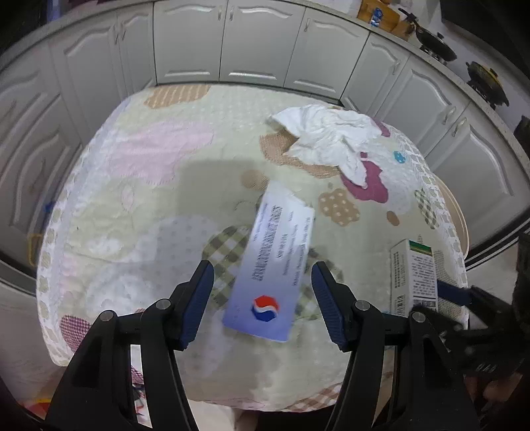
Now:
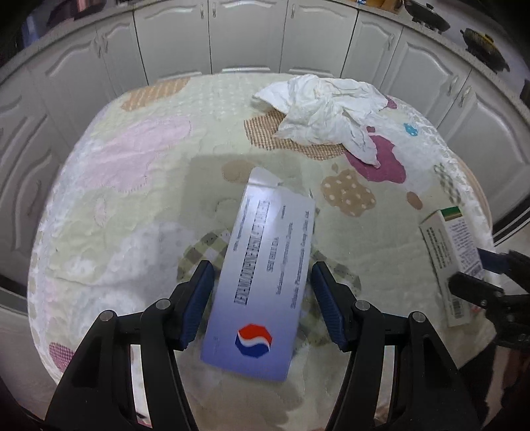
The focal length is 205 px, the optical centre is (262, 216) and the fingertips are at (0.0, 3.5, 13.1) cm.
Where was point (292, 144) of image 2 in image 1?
[298, 162]
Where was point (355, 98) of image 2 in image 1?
[354, 127]
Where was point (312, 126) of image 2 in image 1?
[316, 150]
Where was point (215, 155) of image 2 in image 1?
[234, 163]
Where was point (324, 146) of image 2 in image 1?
[323, 166]
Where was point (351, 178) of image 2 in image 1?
[342, 195]
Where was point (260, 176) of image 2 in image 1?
[273, 186]
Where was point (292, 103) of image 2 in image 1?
[302, 128]
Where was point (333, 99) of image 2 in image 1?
[336, 128]
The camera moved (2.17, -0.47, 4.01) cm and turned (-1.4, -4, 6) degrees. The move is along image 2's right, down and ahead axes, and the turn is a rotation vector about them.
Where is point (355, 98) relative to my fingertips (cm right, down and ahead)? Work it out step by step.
Same point in image 1: (354, 127)
Lens distortion: too large to triangulate
Estimated depth ≈ 18.4 cm
Right of the camera ≈ 10.3 cm
Down from the camera ≈ -13.3 cm
Offset = (right, down, depth) - fingertips = (10.3, -13.3, 18.4) - (0.0, 3.5, 13.1) = (10.3, -16.8, 5.3) cm
If I closed now, would that point be between the fingertips? no
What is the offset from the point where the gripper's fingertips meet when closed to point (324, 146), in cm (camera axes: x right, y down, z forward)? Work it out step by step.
Same point in image 1: (323, 166)
Lens distortion: small
Corrected for the turn = (323, 166) rotated by (1.4, 4, -6) degrees = (333, 152)
Disparity in x = 333 - 324 = 9 px, too small to triangulate
Estimated depth ≈ 19.1 cm
Right of the camera ≈ 6.2 cm
Down from the camera ≈ -7.1 cm
Offset = (right, down, depth) - fingertips = (6.2, -7.1, 19.1) - (0.0, 3.5, 13.1) = (6.2, -10.6, 6.0) cm
If I closed now, would that point be between the fingertips? no
